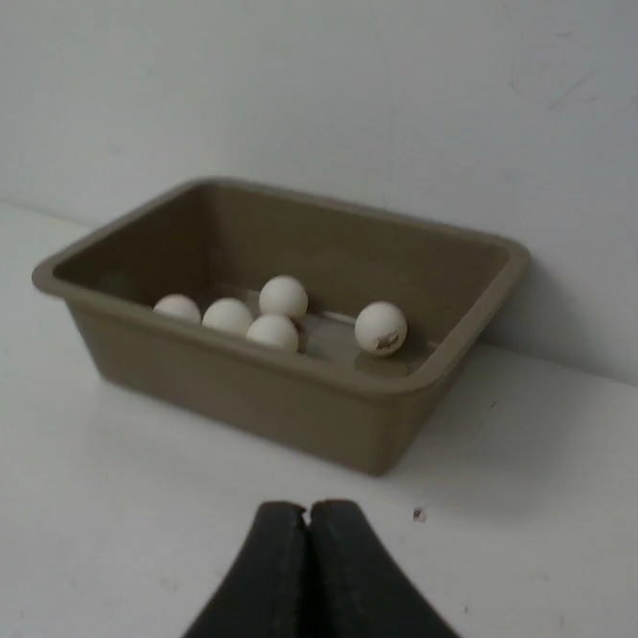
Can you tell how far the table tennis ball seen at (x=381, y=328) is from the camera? 66.0 cm
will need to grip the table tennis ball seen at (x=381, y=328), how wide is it 4.0 cm
